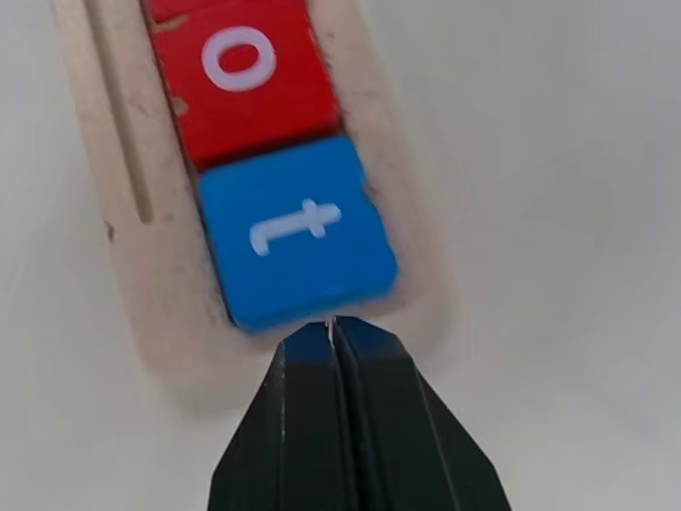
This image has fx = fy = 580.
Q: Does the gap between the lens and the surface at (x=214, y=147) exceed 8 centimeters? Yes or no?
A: Yes.
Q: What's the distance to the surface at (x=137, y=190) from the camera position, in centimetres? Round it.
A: 11
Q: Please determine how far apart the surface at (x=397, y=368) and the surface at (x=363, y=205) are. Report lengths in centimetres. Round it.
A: 4
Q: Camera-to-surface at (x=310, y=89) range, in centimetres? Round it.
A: 11
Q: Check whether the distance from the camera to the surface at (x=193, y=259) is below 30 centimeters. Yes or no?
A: Yes.
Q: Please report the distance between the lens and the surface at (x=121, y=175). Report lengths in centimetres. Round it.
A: 11
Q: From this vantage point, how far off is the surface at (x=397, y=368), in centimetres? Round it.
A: 7
